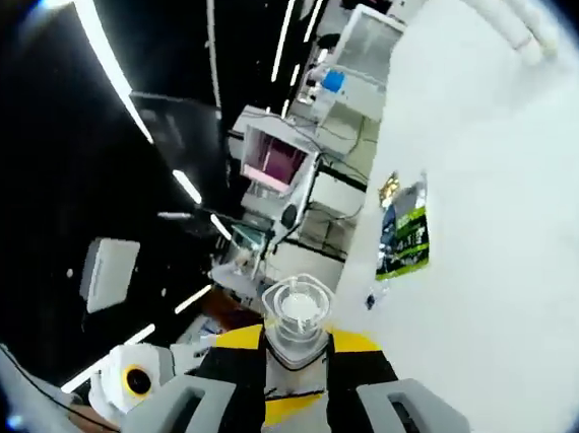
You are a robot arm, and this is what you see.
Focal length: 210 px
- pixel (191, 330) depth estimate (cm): 456
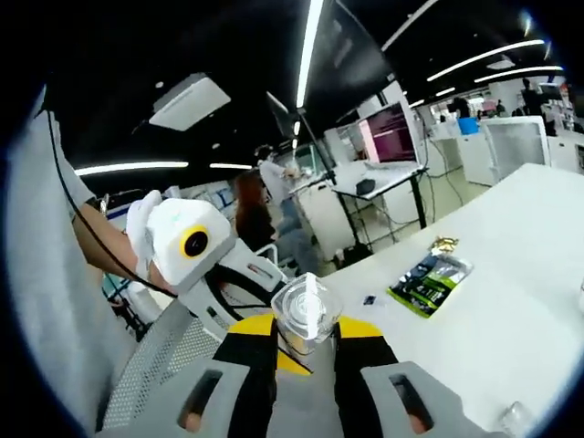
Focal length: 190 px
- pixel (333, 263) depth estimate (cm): 187
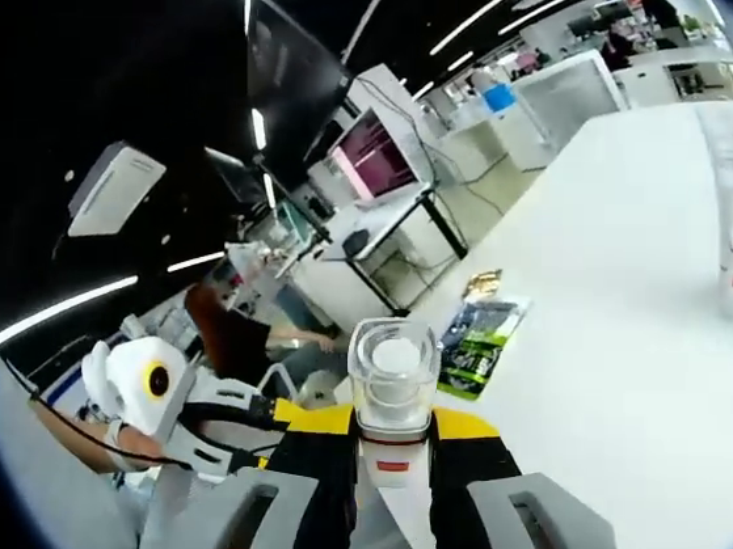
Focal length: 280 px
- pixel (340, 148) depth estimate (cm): 79
